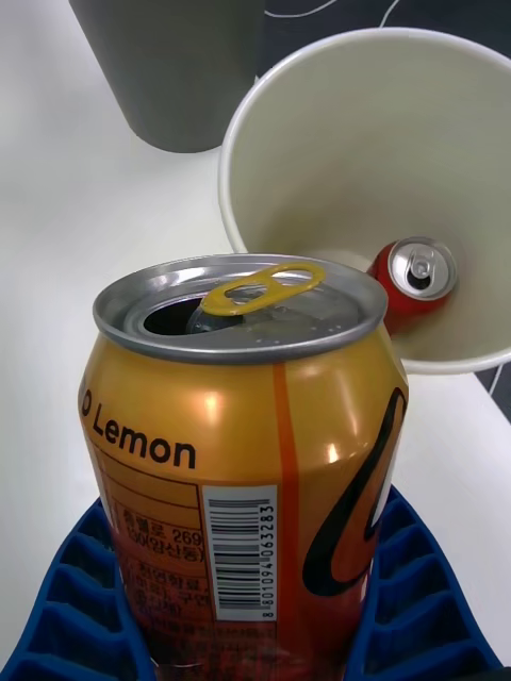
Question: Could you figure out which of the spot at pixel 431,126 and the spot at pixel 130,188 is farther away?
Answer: The spot at pixel 130,188

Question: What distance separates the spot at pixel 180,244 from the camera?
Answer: Approx. 47.4 cm

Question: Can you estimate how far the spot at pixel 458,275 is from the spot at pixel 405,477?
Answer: Approx. 20.7 cm

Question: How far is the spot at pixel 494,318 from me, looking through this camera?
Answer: Approx. 25.7 cm

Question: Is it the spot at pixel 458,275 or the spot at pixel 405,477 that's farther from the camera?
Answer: The spot at pixel 405,477

